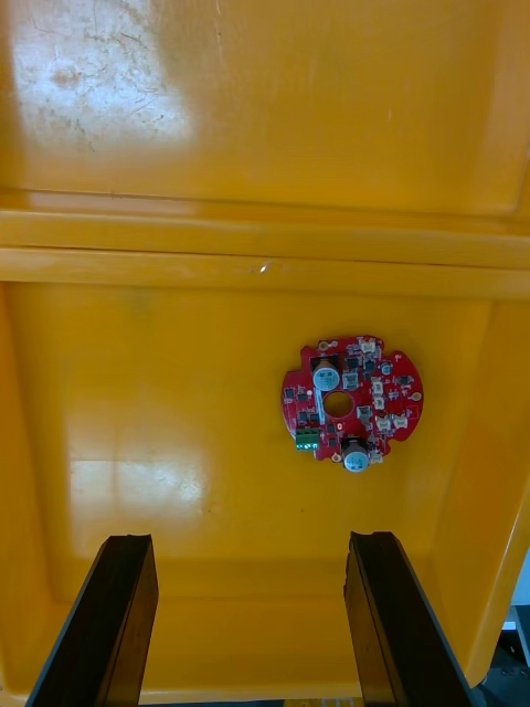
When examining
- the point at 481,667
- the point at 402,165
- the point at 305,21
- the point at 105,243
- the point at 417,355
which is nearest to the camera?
the point at 105,243

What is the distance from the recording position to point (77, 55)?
0.707 feet

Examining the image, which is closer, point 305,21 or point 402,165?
point 305,21

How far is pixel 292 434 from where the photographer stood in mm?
292

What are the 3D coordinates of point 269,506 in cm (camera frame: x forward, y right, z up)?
(31.9, 1.1, -12.0)

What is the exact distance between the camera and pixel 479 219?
0.822 feet

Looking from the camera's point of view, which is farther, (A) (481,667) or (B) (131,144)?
(A) (481,667)

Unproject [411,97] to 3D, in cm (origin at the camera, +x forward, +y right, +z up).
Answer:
(23.1, 8.4, 13.2)

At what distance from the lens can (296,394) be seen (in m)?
0.283

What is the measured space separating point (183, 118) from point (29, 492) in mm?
260

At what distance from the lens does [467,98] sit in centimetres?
23.3

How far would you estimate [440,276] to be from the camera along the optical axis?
0.199 metres

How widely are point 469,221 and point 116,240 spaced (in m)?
0.192

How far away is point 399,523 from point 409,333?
0.155m

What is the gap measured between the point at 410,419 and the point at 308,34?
0.228m

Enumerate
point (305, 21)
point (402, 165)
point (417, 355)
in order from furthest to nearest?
point (417, 355)
point (402, 165)
point (305, 21)

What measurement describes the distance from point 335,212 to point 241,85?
0.083 m

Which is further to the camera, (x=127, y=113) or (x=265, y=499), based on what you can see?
(x=265, y=499)

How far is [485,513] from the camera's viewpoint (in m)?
0.280

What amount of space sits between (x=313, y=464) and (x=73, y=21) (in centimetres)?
29.3

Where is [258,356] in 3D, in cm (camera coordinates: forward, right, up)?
(27.7, 0.3, -0.9)

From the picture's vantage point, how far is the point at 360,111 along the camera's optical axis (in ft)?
0.761

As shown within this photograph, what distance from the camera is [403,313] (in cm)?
27.2
